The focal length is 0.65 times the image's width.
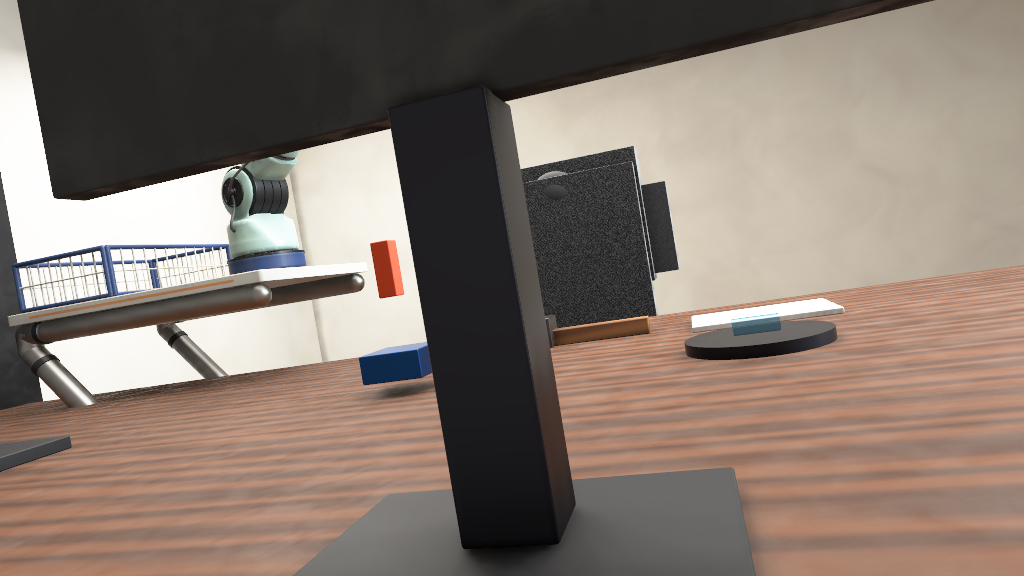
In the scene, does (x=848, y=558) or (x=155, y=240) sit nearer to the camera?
(x=848, y=558)

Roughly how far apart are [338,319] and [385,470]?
13.912 feet

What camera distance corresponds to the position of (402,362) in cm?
90.9

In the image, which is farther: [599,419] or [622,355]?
[622,355]

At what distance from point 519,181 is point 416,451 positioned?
0.33 m

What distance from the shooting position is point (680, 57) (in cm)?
31.5

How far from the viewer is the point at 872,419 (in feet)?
1.53

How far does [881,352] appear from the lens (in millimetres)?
680

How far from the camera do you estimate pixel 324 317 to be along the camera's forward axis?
466.7 centimetres

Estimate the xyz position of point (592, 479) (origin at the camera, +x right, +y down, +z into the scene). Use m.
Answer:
(0.048, 0.115, 0.403)

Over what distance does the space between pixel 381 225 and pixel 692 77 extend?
7.164 feet

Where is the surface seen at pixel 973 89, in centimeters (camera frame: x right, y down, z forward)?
(247.2, -106.3, 358.4)

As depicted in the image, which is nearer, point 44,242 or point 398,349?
point 398,349

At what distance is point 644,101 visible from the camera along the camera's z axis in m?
4.02

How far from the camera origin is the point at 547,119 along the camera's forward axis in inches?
164.42

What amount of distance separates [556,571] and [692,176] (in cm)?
391.7

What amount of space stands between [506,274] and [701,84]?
13.020 feet

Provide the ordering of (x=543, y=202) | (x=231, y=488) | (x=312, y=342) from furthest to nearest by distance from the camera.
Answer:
(x=312, y=342) → (x=543, y=202) → (x=231, y=488)

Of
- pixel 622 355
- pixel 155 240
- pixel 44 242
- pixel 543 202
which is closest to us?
pixel 622 355

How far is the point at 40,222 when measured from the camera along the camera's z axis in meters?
2.78

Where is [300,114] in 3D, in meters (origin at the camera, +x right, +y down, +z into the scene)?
(-0.111, -0.091, 0.350)

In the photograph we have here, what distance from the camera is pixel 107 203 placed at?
3122 millimetres

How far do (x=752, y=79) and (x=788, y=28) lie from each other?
154.83 inches
